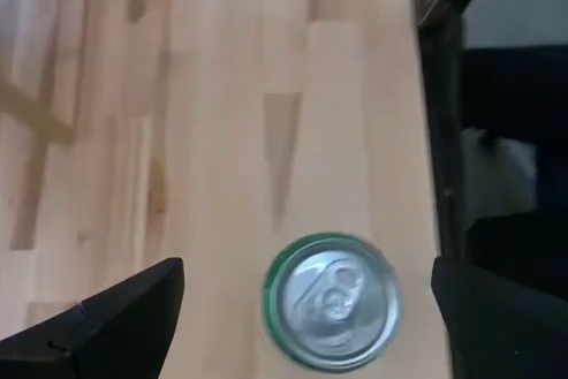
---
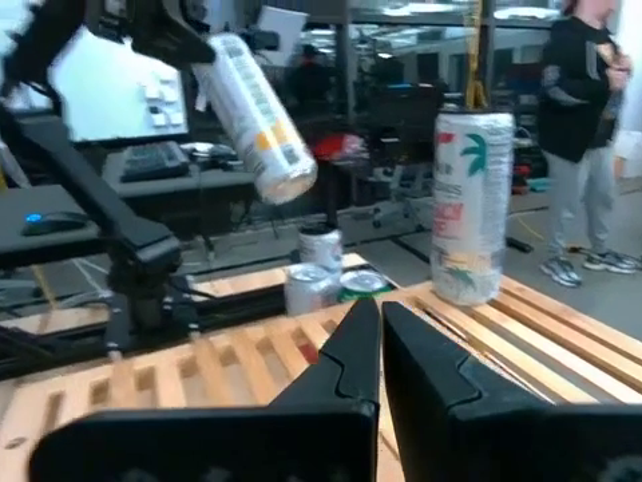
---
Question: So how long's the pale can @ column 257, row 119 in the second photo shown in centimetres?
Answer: Maybe 17.2 cm.

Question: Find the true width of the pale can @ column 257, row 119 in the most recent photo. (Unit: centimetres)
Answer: About 5.8 cm, judging by the image.

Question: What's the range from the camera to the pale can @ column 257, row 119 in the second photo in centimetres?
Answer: Somewhere near 39.3 cm.

